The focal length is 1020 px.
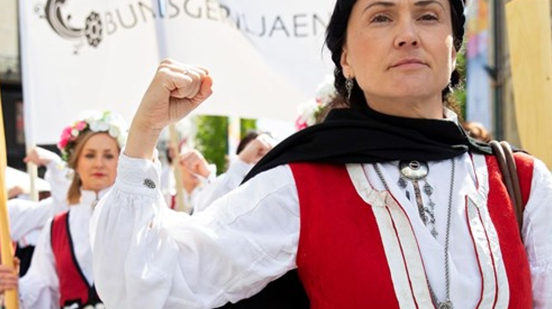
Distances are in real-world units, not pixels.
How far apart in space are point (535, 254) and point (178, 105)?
86cm

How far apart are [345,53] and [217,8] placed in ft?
13.0

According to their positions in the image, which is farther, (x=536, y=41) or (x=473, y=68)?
(x=473, y=68)

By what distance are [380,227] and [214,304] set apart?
387 mm

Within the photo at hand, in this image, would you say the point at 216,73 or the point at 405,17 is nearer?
the point at 405,17

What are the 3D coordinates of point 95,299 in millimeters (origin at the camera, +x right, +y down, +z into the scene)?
(-849, 684, 4746)

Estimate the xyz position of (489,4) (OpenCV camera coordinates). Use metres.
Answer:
(9.70, -6.80, 47.44)

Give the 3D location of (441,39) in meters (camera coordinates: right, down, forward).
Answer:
(0.36, -0.25, 2.27)

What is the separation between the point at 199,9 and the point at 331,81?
0.91 metres

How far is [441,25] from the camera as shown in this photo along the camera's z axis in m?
2.28

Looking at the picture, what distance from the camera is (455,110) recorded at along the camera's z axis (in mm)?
2688

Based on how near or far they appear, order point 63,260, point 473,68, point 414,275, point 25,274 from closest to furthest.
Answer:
1. point 414,275
2. point 63,260
3. point 25,274
4. point 473,68

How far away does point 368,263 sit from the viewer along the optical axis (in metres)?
2.13

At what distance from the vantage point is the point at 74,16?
237 inches

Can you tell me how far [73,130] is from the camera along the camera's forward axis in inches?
211

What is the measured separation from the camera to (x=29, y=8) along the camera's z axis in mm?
5867

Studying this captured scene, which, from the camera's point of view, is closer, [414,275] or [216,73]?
[414,275]

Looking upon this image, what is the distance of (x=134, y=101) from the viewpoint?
6.01 meters

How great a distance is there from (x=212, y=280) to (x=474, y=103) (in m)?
52.2

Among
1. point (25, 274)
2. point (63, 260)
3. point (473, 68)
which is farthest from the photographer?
point (473, 68)

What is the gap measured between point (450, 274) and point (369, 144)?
326 millimetres

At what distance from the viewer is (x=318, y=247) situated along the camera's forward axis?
2.16 meters

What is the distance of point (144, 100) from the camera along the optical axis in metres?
2.06
